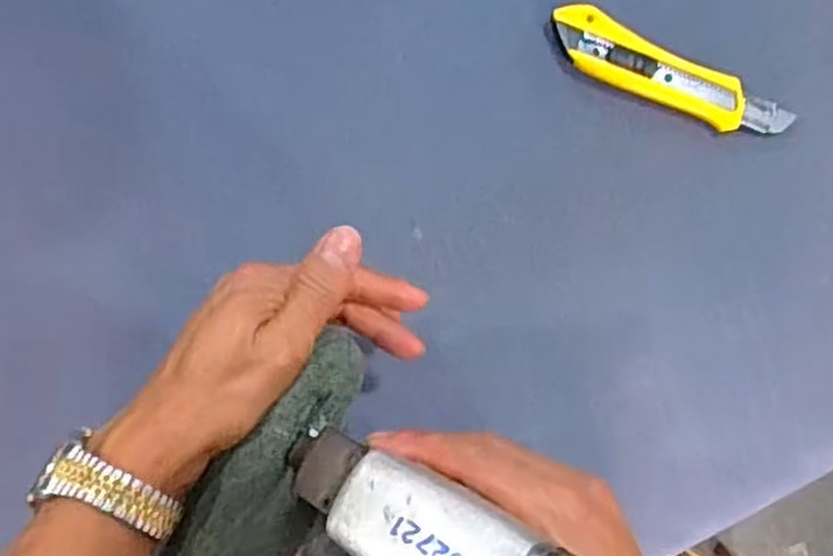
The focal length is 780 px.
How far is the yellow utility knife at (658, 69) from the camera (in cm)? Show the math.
Edge pixels: (550, 15), (784, 132)
True size parallel to the image plane ≈ 17.2 cm
Size in the image = √((784 − 550)² + (132 − 15)²) = 262 px
Depth = focal length × true size / size in the image = 780 × 17.2 / 262 = 51.2 cm
